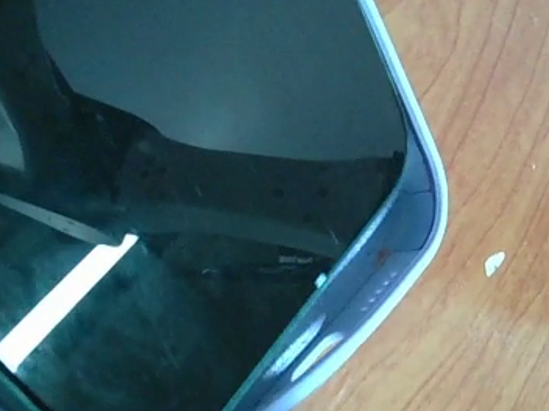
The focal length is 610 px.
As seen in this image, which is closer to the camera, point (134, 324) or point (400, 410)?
point (134, 324)

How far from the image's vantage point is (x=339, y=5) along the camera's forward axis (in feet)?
0.314

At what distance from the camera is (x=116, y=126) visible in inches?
2.84

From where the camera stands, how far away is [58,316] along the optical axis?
6.6 centimetres

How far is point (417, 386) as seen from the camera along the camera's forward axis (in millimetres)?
119

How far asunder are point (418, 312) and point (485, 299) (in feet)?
0.076

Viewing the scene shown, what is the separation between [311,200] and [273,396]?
0.028 meters

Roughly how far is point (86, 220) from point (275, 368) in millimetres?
33

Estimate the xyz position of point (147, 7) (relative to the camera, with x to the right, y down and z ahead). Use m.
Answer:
(-0.015, -0.024, 0.076)

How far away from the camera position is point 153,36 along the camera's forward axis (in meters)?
0.076

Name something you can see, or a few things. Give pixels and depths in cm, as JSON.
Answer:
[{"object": "case", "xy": [412, 220], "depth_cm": 10.2}]

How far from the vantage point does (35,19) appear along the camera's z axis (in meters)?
0.067

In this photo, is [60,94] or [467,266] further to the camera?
[467,266]

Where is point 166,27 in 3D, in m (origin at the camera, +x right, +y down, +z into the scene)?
(-0.013, -0.022, 0.077)

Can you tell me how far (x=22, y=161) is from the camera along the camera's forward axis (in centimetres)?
6.5

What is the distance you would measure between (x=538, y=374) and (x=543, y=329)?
0.44 inches

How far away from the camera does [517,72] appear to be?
0.473 ft

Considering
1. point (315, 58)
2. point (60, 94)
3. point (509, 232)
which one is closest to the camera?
point (60, 94)
